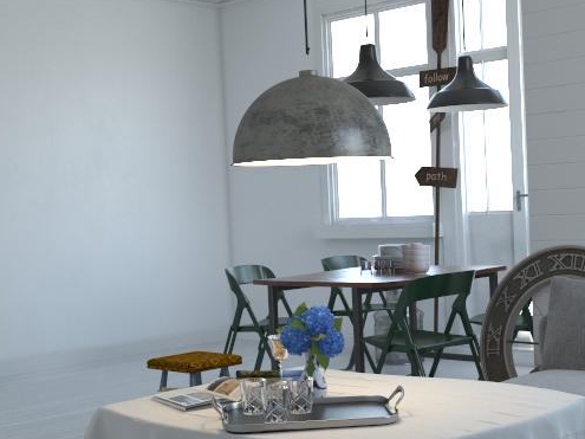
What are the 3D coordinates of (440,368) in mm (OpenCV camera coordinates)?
(1250, 1261, 8847)

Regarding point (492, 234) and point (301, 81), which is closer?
point (301, 81)

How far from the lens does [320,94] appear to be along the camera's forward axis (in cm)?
362

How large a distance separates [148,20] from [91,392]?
13.8 ft

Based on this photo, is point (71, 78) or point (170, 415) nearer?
point (170, 415)

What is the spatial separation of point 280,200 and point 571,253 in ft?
17.5

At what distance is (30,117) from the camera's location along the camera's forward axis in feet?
32.2

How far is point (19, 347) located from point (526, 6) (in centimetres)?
577

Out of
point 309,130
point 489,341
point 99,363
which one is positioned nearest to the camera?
point 309,130

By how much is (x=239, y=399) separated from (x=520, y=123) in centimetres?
568

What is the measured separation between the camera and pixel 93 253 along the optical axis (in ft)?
33.7

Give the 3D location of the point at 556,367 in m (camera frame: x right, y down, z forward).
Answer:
(1.35, 0.75, 5.34)

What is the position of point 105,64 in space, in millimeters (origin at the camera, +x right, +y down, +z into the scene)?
(-1853, -1535, 10429)

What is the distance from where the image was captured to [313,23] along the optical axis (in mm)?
10550

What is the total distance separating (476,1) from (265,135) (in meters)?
6.14

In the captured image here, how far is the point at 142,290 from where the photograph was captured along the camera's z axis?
10.7m

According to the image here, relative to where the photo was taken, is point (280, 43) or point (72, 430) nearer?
point (72, 430)

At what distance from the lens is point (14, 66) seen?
9.70m

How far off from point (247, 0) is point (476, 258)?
3.89 m

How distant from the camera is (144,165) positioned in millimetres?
10747

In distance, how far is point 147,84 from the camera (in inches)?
425

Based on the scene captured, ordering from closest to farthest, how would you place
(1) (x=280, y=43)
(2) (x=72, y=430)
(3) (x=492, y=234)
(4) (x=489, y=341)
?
(4) (x=489, y=341) < (2) (x=72, y=430) < (3) (x=492, y=234) < (1) (x=280, y=43)

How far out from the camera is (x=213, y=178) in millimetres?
11412
